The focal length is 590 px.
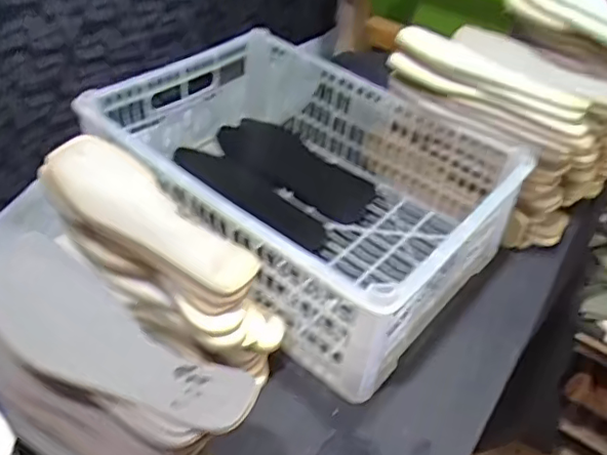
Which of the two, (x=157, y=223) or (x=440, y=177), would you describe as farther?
(x=440, y=177)

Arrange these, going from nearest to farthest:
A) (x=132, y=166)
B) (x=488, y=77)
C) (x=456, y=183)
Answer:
1. (x=132, y=166)
2. (x=488, y=77)
3. (x=456, y=183)

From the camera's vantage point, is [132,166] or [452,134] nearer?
[132,166]

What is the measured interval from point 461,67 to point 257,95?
0.304m

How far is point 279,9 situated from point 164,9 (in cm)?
30.4

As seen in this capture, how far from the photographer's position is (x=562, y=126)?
0.650 meters

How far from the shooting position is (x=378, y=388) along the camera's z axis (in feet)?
1.886

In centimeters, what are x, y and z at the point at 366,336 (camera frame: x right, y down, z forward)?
(5.7, 9.9, 53.3)

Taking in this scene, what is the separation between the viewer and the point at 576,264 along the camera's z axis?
1.011 m

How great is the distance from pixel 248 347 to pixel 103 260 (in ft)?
0.535

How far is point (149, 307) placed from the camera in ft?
1.873

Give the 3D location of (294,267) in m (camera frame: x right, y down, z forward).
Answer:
(-0.008, 0.037, 0.536)

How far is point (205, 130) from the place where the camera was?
84.6 cm

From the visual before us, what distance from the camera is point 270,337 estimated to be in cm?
55.5

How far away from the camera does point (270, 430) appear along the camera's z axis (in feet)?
1.762

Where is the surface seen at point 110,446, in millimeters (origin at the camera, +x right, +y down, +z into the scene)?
(-151, 171, 457)

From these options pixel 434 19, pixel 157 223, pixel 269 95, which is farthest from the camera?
pixel 434 19

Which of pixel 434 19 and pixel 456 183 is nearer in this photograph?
pixel 456 183

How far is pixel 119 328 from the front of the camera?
0.482 metres

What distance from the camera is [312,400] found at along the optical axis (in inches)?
22.52

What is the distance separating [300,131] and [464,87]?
264 mm

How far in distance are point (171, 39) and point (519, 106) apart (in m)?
0.519

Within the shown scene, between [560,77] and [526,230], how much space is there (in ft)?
0.630
